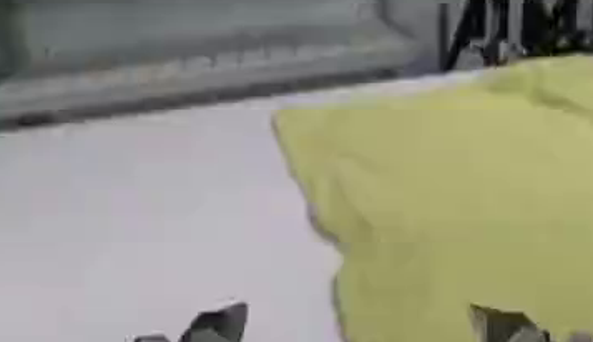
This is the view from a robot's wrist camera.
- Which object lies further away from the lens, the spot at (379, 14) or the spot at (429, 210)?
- the spot at (379, 14)
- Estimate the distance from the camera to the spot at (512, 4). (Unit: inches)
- 45.9 in
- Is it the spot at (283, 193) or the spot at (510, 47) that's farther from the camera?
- the spot at (510, 47)
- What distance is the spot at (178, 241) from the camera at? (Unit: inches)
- 14.8 in
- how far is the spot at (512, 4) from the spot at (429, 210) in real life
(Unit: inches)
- 37.9 in
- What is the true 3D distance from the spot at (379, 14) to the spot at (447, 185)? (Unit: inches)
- 41.5 in
